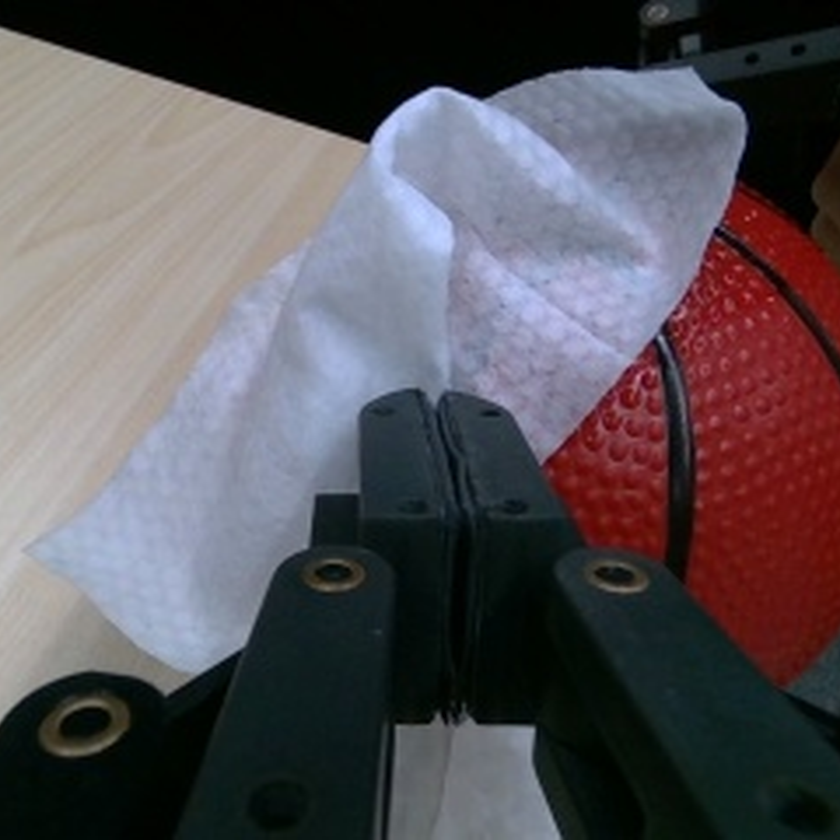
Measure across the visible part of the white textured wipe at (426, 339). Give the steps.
True size ≈ 13.1 cm
Edge pixels: (162, 660), (646, 74)
Size in the image = sqrt((646 - 162)^2 + (660 - 74)^2) = 760 px
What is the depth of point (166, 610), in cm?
14.3
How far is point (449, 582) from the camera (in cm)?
8.1
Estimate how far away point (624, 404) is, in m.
0.12
